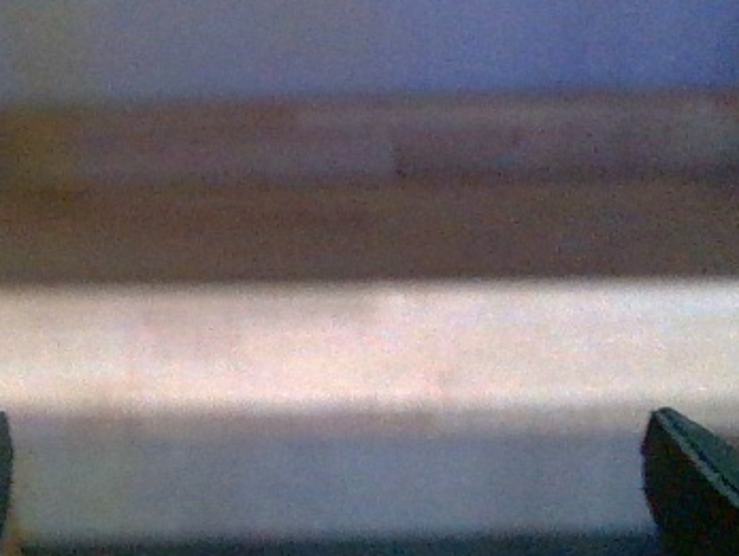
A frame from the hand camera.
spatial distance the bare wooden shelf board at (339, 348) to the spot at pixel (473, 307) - 0.079 meters
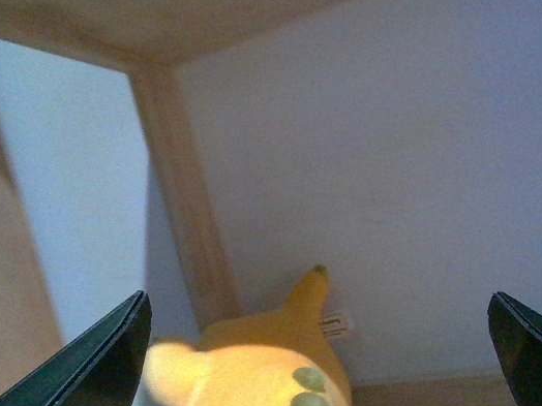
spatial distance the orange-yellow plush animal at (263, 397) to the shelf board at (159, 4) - 0.295 meters
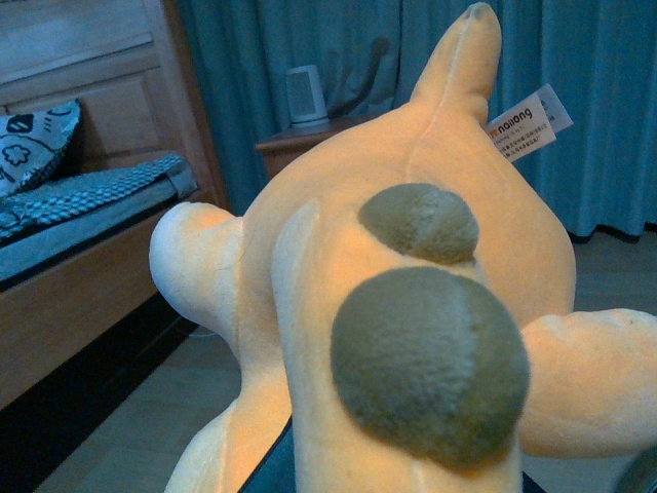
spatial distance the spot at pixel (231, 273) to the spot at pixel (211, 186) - 1.007 meters
